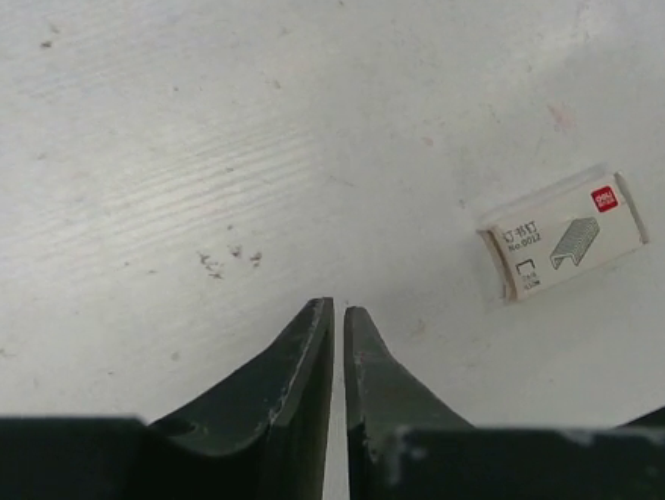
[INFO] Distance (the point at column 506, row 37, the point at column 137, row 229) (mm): 160
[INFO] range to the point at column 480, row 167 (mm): 230
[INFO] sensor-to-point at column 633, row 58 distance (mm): 235
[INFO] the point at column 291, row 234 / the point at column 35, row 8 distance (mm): 123
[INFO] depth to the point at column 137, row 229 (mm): 220
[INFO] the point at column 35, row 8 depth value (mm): 218
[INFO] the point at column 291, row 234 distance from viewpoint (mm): 224
